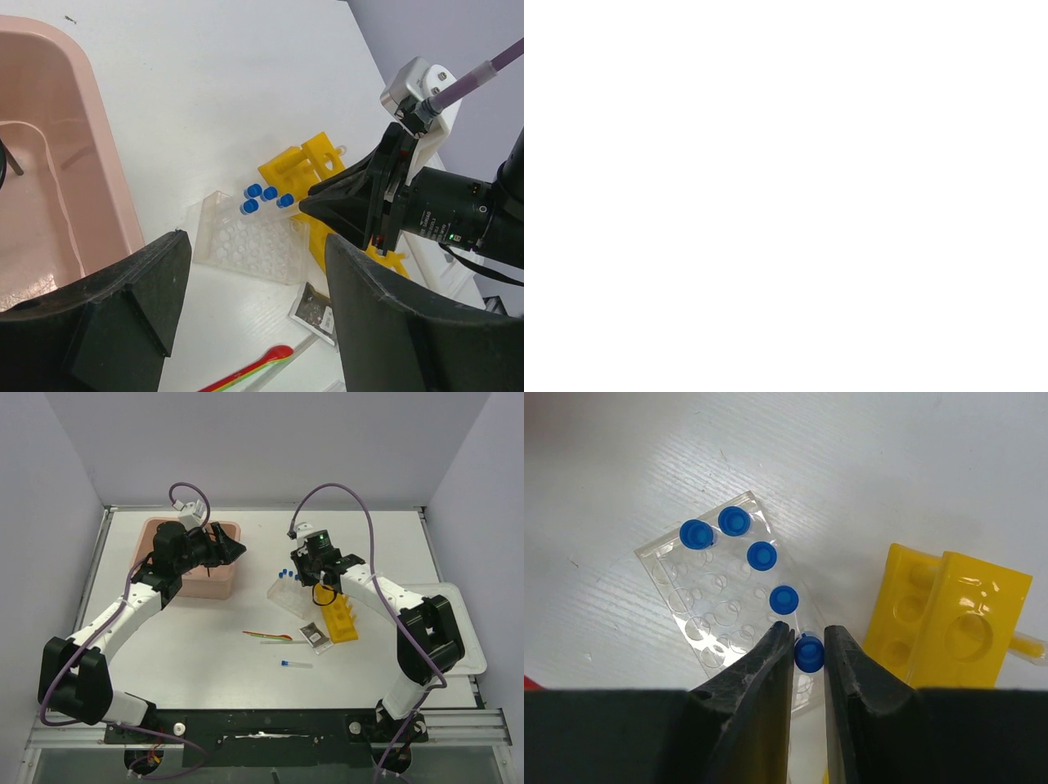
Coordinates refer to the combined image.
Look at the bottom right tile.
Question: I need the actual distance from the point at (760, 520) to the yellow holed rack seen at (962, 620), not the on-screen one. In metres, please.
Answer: 0.14 m

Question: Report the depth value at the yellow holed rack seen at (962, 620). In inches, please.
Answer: 6 in

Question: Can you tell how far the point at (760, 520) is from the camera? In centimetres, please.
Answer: 24 cm

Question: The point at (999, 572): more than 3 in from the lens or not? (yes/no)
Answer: yes

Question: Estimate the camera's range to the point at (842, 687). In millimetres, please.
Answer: 79 mm

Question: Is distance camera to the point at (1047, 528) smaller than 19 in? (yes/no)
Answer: yes

